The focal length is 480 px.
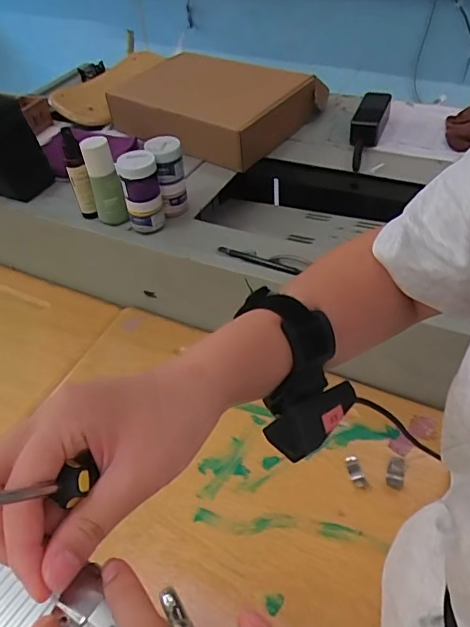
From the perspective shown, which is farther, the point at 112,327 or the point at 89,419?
the point at 112,327

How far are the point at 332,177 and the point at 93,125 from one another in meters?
0.51

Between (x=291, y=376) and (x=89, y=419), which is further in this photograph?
(x=291, y=376)

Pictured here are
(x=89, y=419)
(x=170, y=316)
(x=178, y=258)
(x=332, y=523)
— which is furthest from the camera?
(x=170, y=316)

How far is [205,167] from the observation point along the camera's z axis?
89.3 cm

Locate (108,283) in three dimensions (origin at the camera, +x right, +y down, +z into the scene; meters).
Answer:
(-0.221, -0.052, 0.839)

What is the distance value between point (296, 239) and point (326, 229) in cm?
6.4

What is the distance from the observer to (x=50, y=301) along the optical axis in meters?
0.89

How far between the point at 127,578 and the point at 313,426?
145 millimetres

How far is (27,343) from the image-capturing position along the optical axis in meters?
0.83

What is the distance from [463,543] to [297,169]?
0.80 metres

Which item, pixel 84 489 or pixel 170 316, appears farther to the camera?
pixel 170 316

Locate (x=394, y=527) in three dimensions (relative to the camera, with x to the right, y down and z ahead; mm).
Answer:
(187, 251, 564)

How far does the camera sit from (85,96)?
100.8cm

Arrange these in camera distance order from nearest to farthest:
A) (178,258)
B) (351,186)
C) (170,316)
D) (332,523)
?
1. (332,523)
2. (178,258)
3. (170,316)
4. (351,186)

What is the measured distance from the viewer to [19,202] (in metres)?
0.85

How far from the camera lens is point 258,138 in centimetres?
87.9

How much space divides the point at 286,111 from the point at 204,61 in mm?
259

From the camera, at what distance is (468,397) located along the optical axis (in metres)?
0.27

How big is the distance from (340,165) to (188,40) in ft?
5.33

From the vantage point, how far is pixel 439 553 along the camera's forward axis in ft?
1.10

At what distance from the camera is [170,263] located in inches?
28.63

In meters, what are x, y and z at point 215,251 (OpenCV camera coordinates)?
(-0.030, -0.093, 0.718)
